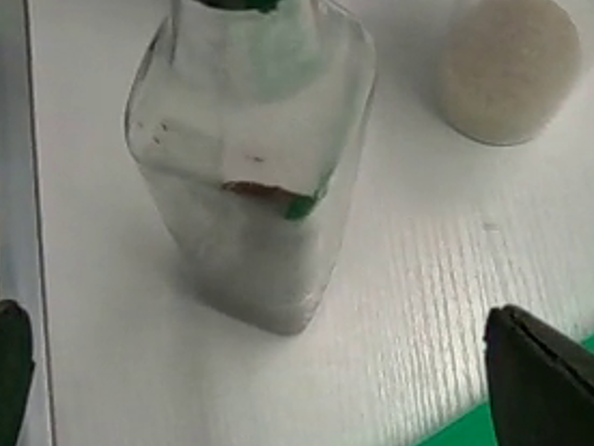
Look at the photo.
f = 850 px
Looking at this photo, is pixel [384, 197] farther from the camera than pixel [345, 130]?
Yes
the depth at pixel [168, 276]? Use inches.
14.9 inches
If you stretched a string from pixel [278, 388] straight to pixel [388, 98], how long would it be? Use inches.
5.8 inches
